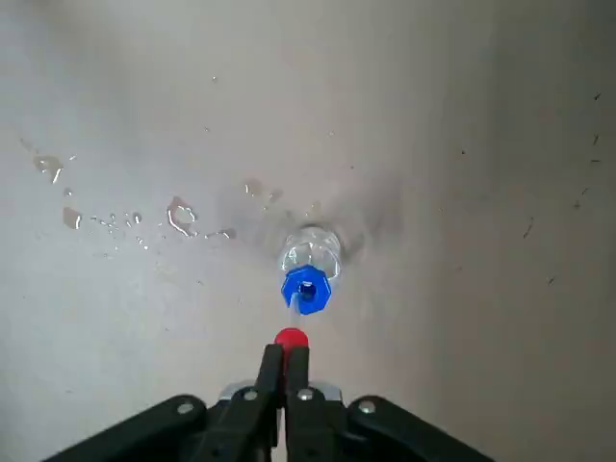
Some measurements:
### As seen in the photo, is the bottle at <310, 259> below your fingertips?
no

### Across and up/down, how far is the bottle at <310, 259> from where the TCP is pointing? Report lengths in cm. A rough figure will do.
right: 1; up: 2

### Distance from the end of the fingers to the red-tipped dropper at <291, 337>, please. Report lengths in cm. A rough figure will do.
1

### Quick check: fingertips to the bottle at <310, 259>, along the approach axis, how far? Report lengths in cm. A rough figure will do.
14

